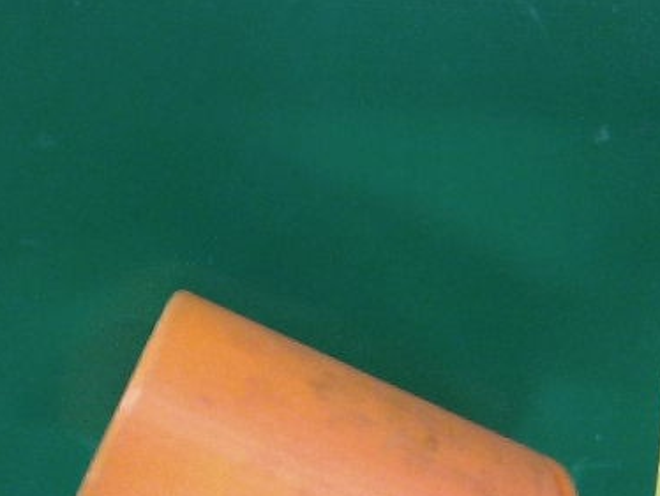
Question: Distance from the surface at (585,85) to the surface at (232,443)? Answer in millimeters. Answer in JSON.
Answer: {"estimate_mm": 99}

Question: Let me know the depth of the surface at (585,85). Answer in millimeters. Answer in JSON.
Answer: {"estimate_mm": 168}

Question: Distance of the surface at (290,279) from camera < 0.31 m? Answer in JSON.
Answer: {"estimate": true}

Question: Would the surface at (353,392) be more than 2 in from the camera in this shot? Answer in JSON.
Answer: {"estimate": true}

